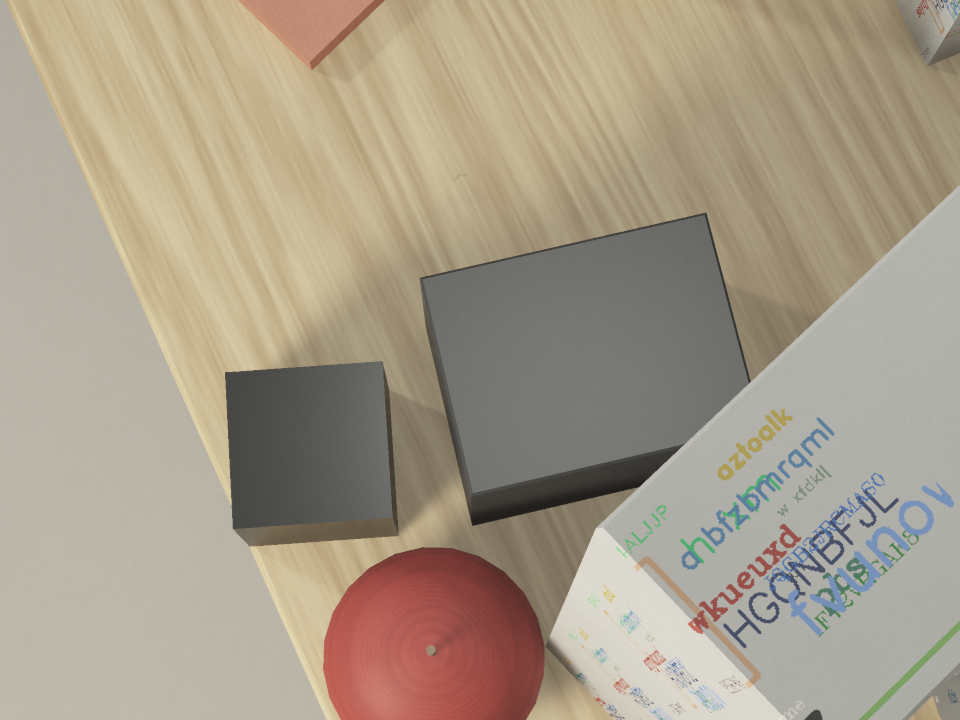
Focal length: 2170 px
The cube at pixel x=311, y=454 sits 0.621 meters from the camera.
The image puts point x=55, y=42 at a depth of 0.693 meters.
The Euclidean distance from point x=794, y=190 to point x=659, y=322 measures 0.102 meters.
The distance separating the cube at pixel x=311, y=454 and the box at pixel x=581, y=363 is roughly 0.083 meters.
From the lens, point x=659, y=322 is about 0.605 meters away.
